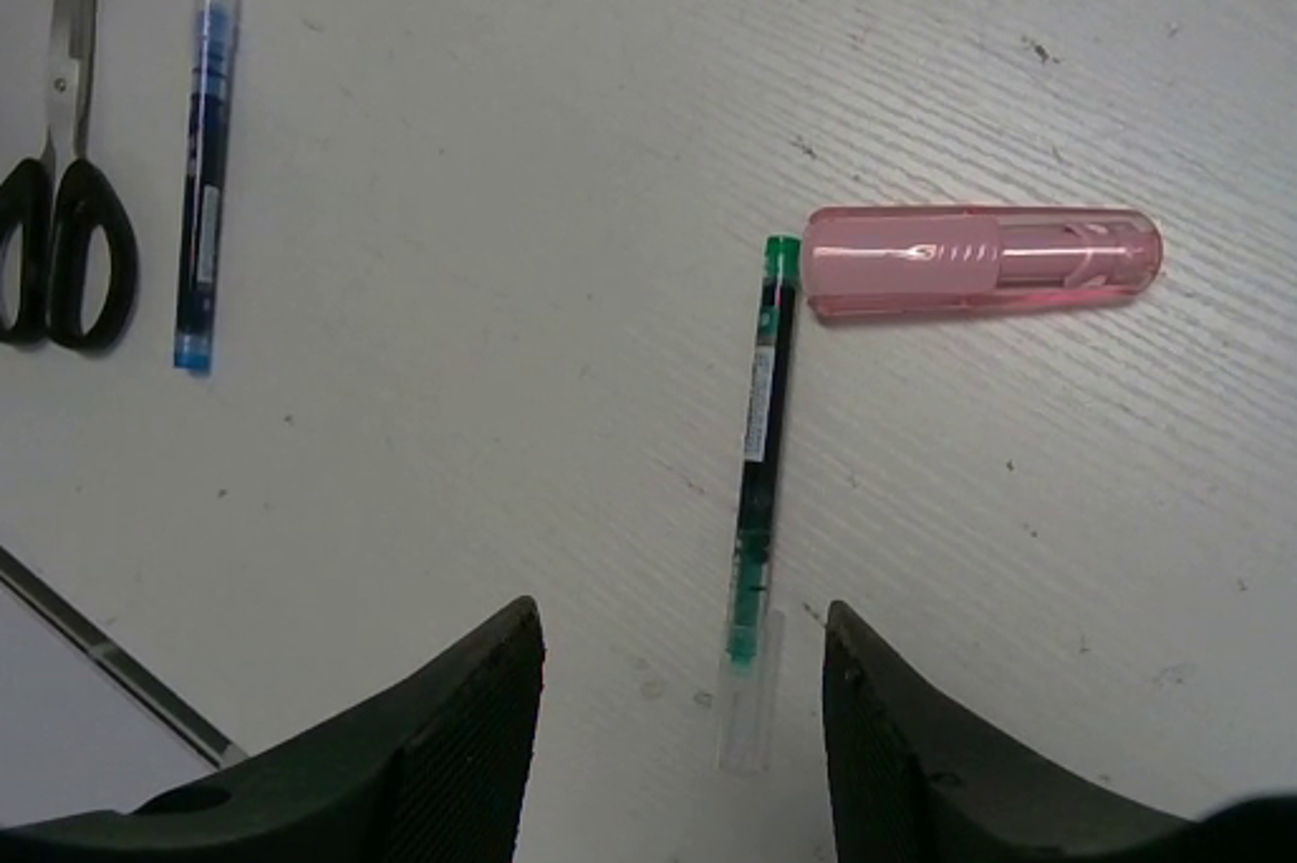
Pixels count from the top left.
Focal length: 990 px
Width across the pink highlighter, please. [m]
0.026 metres
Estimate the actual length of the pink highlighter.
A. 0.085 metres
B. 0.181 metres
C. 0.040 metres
A. 0.085 metres
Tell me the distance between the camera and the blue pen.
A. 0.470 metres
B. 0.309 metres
B. 0.309 metres
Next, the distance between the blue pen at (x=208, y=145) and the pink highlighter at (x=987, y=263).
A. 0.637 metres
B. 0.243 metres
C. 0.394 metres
B. 0.243 metres
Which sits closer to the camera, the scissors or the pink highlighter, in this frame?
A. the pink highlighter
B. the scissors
A. the pink highlighter
